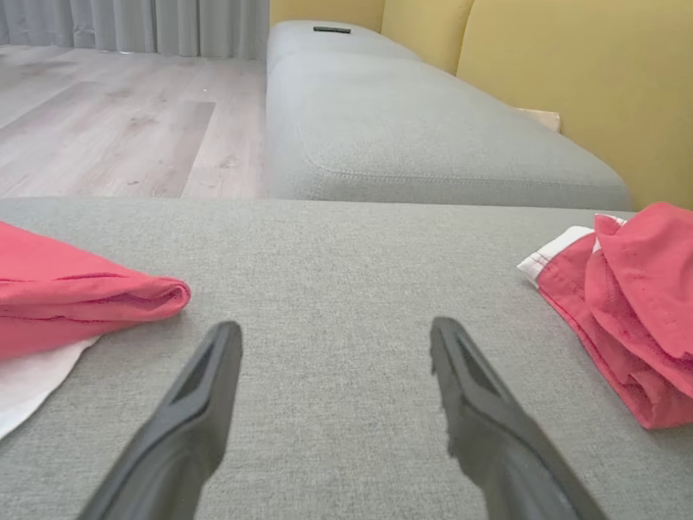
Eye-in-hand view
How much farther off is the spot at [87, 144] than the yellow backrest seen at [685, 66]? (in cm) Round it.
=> 93
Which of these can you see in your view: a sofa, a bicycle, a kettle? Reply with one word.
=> Sofa
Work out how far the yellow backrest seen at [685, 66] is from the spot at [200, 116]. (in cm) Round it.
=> 184
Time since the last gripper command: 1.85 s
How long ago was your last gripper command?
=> 1.85 s ago
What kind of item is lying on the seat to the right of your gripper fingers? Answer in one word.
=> Cloth
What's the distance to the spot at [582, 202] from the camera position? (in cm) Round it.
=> 77
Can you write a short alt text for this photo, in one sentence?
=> Two gripper fingers reach over a grey sofa seat with red and white cloth on either side.
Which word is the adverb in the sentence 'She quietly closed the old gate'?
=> Quietly
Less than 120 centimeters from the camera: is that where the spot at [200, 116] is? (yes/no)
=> no
